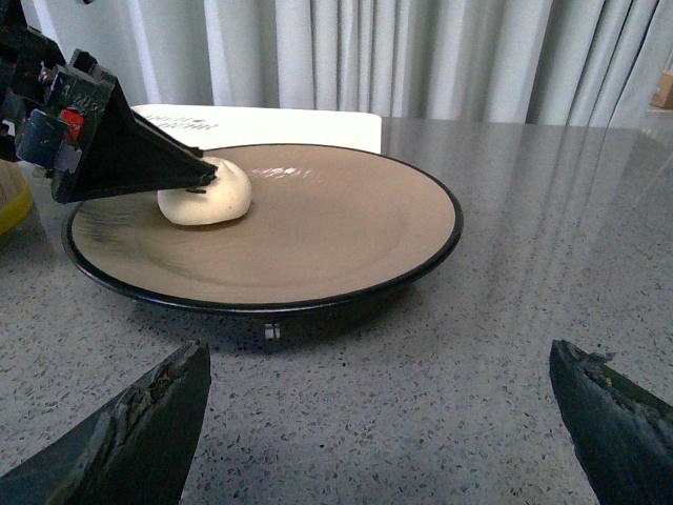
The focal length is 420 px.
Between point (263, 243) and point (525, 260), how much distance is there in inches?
7.08

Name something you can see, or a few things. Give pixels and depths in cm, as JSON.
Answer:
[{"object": "tabletop", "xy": [526, 317], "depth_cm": 23.6}]

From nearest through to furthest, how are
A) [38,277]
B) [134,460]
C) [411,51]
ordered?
[134,460]
[38,277]
[411,51]

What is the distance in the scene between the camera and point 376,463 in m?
0.158

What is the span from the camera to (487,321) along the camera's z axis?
23.2cm

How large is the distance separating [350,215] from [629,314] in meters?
0.179

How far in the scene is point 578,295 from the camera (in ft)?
0.842

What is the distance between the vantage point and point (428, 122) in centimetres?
65.0

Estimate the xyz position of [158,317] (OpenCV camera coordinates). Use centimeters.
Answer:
(-9.8, 3.3, 22.9)

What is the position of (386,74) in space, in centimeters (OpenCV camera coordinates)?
(7.7, -28.3, 64.4)

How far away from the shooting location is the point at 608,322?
23.4cm

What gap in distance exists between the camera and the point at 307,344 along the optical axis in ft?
0.697

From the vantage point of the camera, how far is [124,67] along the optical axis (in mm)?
719

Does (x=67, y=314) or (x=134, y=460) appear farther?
(x=67, y=314)

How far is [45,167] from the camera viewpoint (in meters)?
0.186

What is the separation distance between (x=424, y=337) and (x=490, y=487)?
8.1 centimetres

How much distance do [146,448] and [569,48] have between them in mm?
730

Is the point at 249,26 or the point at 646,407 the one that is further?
the point at 249,26
